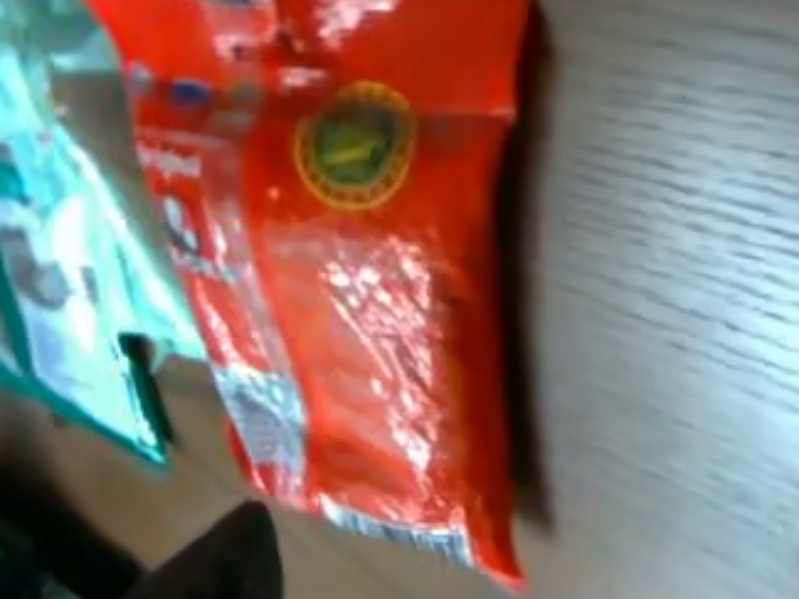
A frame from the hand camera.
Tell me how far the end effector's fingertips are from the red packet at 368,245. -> About 9.6 cm
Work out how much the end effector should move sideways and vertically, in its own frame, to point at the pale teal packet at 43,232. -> Left: 17.4 cm and down: 3.7 cm
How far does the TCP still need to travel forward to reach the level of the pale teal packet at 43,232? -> About 19.3 cm
